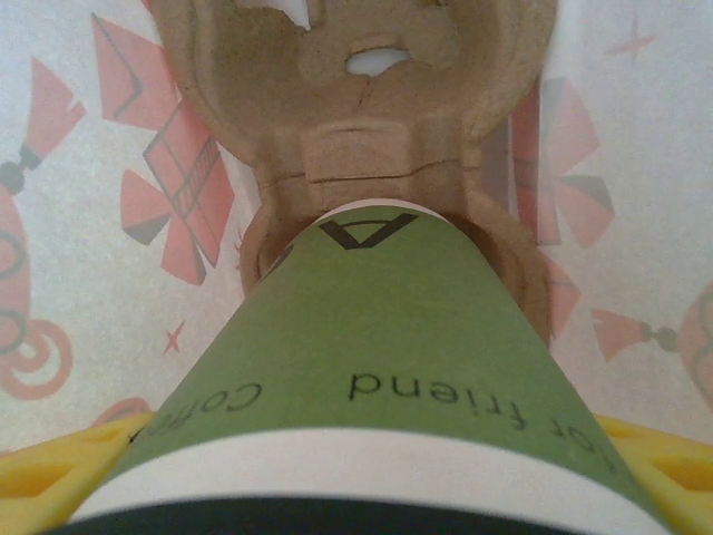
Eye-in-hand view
If I drew a straight line from pixel (406, 357) to pixel (516, 27), how long would it be?
(1) 5 cm
(2) 9 cm

2

What is the depth value of pixel (352, 336)?
(1) 14 cm
(2) 3 cm
(3) 7 cm
(4) 2 cm

3

I want to know how far pixel (516, 27) is from the camera.
(1) 2 cm
(2) 5 cm
(3) 11 cm
(4) 23 cm

3

From the camera's point of view, is pixel (332, 237) more than 5.2 cm away?
(1) No
(2) Yes

2

